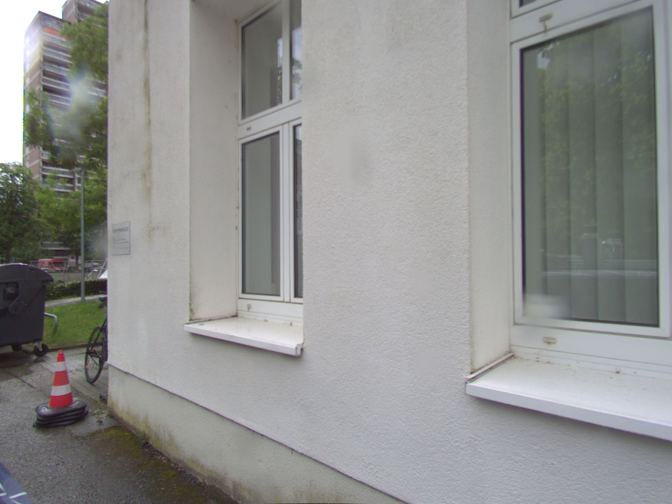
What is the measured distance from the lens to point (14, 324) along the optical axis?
237 inches

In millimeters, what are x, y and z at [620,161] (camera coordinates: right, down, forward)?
(1279, -401, 1960)

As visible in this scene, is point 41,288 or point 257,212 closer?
point 257,212

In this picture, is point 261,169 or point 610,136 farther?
point 261,169

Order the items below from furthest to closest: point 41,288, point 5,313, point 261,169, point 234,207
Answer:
point 41,288
point 5,313
point 261,169
point 234,207

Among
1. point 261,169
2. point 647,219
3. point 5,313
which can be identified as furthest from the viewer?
point 5,313

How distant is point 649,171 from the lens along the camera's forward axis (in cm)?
192

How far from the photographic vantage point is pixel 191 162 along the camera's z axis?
288 cm

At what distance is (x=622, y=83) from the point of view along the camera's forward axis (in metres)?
1.85

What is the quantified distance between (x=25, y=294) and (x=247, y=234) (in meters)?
4.97

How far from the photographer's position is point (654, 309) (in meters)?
1.90

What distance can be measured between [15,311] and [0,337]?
40cm

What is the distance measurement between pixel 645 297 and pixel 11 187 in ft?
183

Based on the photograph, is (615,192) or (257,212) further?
(257,212)

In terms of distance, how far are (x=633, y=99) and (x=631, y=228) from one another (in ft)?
1.85

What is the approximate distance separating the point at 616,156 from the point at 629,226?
30cm

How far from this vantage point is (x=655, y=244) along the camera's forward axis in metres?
1.94

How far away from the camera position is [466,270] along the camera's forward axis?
1.48m

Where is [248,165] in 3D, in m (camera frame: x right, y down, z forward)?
(-0.68, -0.64, 3.19)

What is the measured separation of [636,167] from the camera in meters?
1.96

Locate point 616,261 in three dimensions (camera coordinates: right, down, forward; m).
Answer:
(1.23, 0.04, 1.91)

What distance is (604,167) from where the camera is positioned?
1.92 meters

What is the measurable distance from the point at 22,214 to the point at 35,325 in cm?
5171
